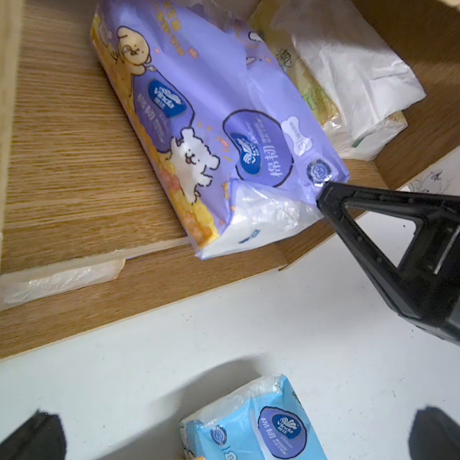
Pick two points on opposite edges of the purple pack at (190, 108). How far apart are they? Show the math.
Actual size ≈ 9.5 cm
Opposite edges: (136, 136), (278, 64)
Apparent size = √((278 - 136)² + (136 - 64)²) = 159 px
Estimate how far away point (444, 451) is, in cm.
8.1
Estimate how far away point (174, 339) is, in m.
0.350
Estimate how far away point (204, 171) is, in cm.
17.5
